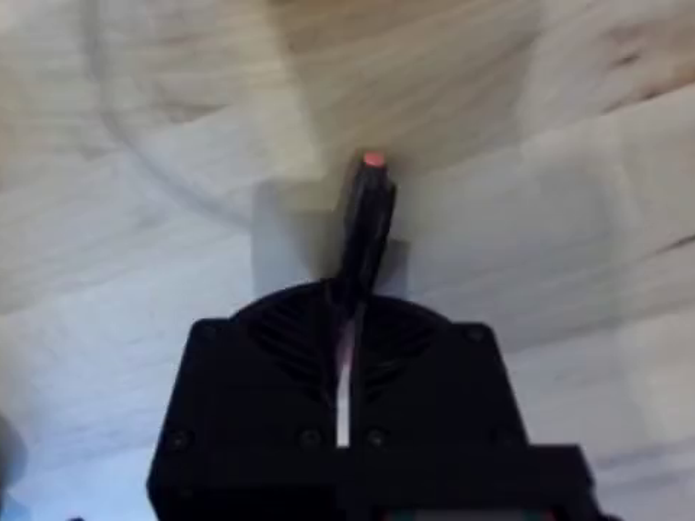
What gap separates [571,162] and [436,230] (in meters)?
0.05

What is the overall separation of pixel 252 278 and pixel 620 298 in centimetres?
14.9

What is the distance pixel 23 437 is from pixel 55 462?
20mm

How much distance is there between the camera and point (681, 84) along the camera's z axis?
0.18m

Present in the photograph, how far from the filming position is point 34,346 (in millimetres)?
226

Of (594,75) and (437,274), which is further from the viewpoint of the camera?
(437,274)

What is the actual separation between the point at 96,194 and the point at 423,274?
4.99 inches

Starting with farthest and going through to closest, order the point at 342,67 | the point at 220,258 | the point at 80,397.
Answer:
the point at 80,397, the point at 220,258, the point at 342,67

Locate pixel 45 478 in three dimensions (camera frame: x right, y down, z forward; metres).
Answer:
(-0.153, 0.111, 0.267)

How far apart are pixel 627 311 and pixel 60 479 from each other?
28.1 cm

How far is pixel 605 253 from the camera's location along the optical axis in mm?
208

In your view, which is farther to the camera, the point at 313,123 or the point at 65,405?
the point at 65,405

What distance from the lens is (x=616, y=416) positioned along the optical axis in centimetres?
25.1

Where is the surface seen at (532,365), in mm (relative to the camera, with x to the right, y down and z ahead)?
(81, 46, 235)

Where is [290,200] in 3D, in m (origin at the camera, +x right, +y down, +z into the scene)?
(-0.021, -0.022, 0.194)

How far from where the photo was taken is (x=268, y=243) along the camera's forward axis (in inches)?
7.98

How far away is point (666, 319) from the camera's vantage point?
22.4 cm

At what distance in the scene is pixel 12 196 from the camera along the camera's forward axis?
0.19m

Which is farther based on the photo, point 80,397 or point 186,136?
point 80,397

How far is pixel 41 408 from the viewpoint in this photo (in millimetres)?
243

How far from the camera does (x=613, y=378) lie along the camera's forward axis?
0.787ft

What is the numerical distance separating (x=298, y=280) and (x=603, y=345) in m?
0.13

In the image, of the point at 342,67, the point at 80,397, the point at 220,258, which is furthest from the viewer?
the point at 80,397
